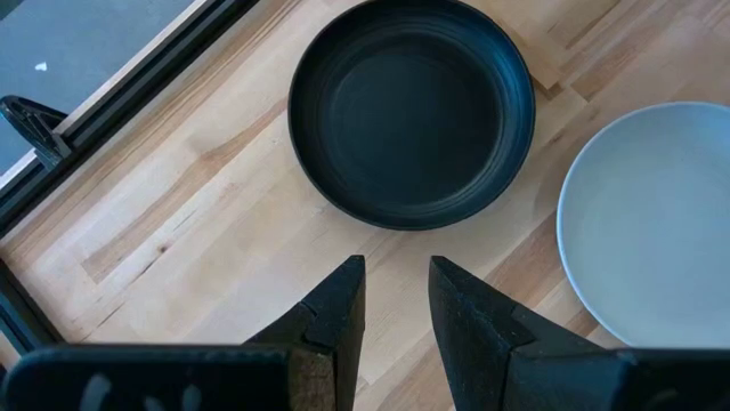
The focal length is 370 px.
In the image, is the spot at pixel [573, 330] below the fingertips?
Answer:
Yes
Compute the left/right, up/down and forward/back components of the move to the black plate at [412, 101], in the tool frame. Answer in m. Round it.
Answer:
Right: 0.03 meters, up: 0.03 meters, forward: 0.23 meters
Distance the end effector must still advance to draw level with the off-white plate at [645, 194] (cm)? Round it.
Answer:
19 centimeters
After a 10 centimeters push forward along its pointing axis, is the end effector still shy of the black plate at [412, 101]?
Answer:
Yes
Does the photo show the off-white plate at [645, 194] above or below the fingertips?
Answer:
Above
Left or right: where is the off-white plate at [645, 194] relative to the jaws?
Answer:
Right
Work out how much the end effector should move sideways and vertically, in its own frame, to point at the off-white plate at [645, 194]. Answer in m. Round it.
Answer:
Right: 0.22 meters, down: 0.04 meters
